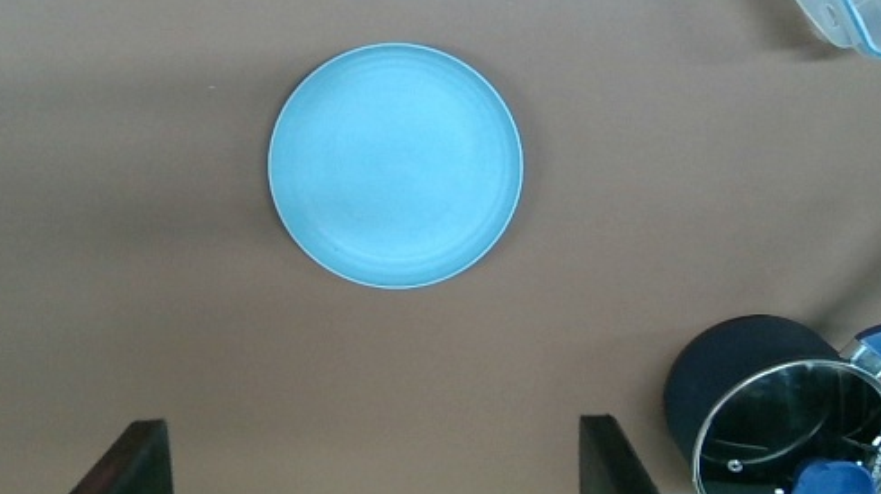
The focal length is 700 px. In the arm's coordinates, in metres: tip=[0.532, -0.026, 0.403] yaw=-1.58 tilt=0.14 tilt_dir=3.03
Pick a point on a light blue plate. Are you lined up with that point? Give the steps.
Light blue plate: pixel (396, 162)
Spot straight below the gripper: (411, 120)
Error right in the picture ≈ -0.013 m
Error up in the picture ≈ -0.035 m
Picture right, in the arm's axes = (cos(yaw), sin(yaw)) = (cos(-1.58), sin(-1.58)) = (-0.009, -1.000)
Picture up, in the arm's axes = (-sin(yaw), cos(yaw)) = (1.000, -0.009)
Move = error right × picture right + error up × picture up = -0.013 × (-0.009, -1.000) + (-0.035) × (1.000, -0.009) = (-0.035, 0.013) m
Goal = tip + move = (0.532, -0.026) + (-0.035, 0.013) = (0.497, -0.013) m
Length of the move = √((-0.035)² + 0.013²) = 0.037 m
Lined up (within 0.02 m)? 0.037 ≥ 0.02, so no
